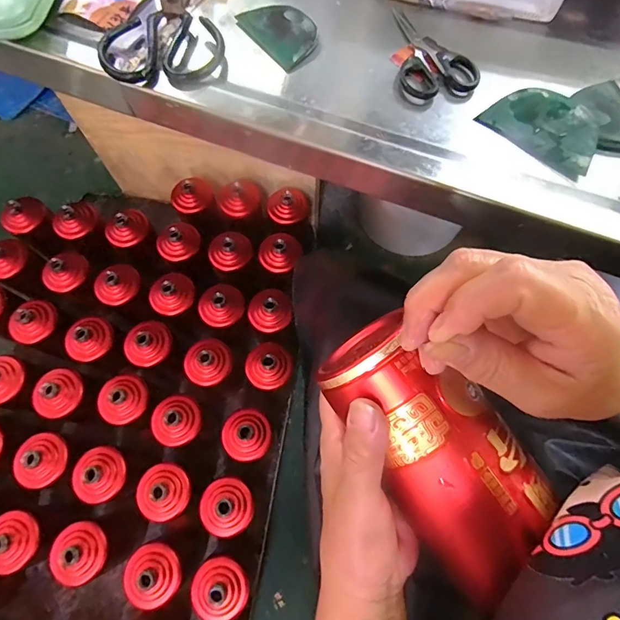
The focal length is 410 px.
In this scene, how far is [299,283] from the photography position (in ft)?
2.305

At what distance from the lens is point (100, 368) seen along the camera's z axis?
804mm

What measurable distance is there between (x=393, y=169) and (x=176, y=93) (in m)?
0.201

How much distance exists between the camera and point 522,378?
176 millimetres

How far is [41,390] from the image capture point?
2.177 feet

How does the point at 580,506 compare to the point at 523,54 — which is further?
the point at 523,54

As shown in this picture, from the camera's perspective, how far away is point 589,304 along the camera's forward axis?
0.154 metres

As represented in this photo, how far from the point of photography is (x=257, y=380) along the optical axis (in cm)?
70.8

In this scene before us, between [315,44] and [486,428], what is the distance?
0.361 m

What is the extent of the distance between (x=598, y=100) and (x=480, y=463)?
335 mm

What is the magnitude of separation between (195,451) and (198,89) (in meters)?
0.673

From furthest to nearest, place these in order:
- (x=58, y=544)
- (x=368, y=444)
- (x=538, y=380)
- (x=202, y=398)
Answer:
1. (x=202, y=398)
2. (x=58, y=544)
3. (x=368, y=444)
4. (x=538, y=380)

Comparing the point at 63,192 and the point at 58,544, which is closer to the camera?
the point at 58,544

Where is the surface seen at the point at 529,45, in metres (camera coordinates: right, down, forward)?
(0.221, -0.266, 0.406)

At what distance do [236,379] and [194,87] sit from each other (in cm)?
61.6

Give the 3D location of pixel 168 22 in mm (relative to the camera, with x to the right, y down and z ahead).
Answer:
(-136, -277, 390)

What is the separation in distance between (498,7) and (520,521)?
1.501 feet

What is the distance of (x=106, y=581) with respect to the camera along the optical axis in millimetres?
752

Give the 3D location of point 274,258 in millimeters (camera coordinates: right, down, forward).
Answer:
(-67, -98, 778)

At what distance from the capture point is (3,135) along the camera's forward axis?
118.7 cm

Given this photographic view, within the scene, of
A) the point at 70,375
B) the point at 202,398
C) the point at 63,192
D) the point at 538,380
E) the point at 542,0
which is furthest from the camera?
the point at 63,192

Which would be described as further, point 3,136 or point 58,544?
point 3,136

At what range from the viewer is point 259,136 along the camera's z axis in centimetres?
35.6
